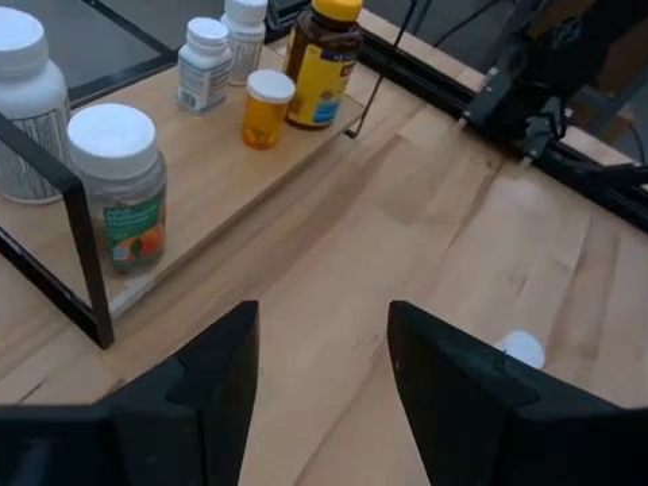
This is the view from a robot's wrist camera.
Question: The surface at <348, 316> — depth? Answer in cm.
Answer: 41.5 cm

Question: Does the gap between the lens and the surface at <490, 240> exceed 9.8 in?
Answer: yes

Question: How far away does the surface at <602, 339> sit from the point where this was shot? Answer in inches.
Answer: 19.6 in

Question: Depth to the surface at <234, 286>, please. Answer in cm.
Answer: 39.7 cm

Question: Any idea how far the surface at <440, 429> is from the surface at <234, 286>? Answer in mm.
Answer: 332 mm

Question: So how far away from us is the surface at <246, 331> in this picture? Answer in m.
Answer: 0.085 m

